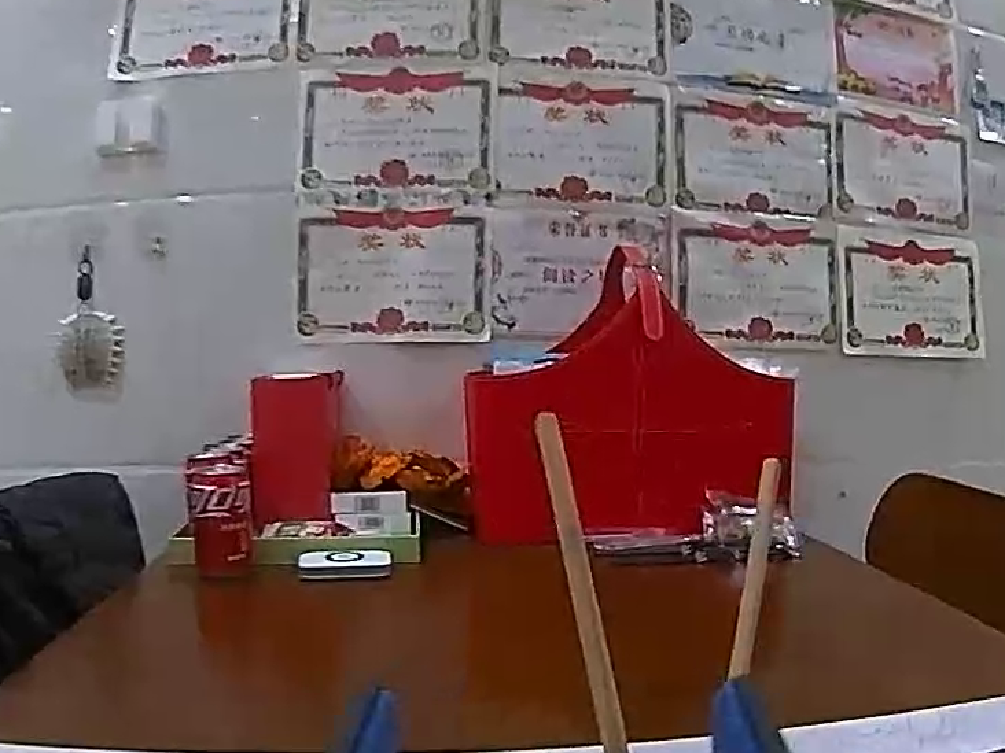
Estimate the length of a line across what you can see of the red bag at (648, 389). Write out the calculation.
Physical size ~ 40.6 cm
Edges: (466, 401), (791, 380)
Apparent size = sqrt((791 - 466)**2 + (401 - 380)**2) = 326 px
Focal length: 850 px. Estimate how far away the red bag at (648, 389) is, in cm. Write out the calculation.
Distance = focal length * physical size / apparent size = 850 * 40.6 / 326 = 105.9 cm
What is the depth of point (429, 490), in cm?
105.9
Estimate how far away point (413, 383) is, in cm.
116.4
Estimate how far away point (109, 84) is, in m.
1.021
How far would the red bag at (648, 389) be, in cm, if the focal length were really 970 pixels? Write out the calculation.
Distance = focal length * physical size / apparent size = 970 * 40.6 / 326 = 120.8 cm
